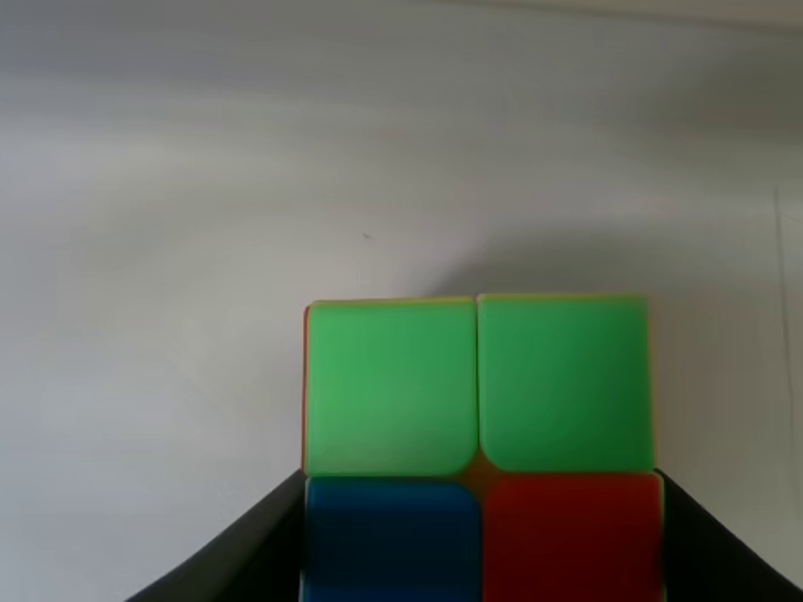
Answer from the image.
Q: Please report the distance between the lens and the cube at (562, 342). Give it in metres.
A: 0.085
Q: the cube at (562, 342) how wide
Give it in metres.
A: 0.026
